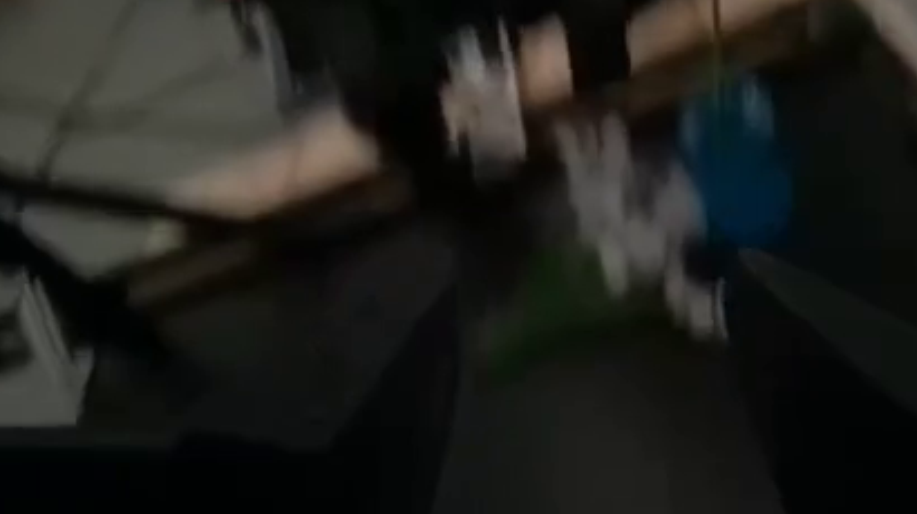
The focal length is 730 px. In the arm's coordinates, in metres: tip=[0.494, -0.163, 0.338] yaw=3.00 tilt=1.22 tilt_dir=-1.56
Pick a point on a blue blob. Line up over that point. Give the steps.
Blue blob: at (730, 166)
Going straight down, the gripper lands: below the picture
Gap right in the picture ≈ 0.017 m
Gap up in the picture ≈ 0.262 m
Picture right, in the arm's axes = (cos(yaw), sin(yaw)) = (cos(3.00), sin(3.00)) = (-0.990, 0.141)
Picture up, in the arm's axes = (-sin(yaw), cos(yaw)) = (-0.141, -0.990)
Move = gap right × picture right + gap up × picture up = 0.017 × (-0.990, 0.141) + 0.262 × (-0.141, -0.990) = (-0.054, -0.257) m
New position = tip + move = (0.494, -0.163) + (-0.054, -0.257) = (0.440, -0.420) m
Length of the move = √((-0.054)² + (-0.257)²) = 0.263 m
Already lined up (within 0.02 m)? 0.263 ≥ 0.02, so no
